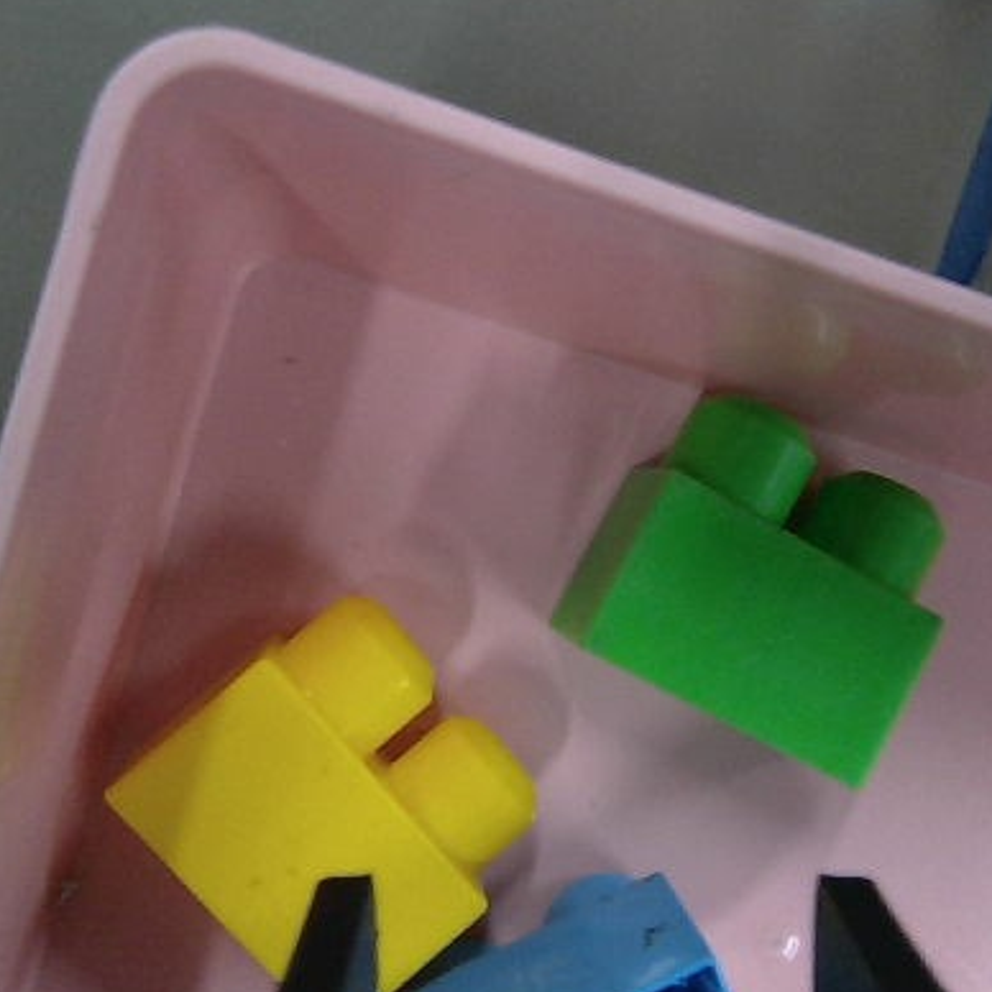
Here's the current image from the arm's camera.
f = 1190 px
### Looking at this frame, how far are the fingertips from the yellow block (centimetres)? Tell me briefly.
8.0 cm in a straight line.

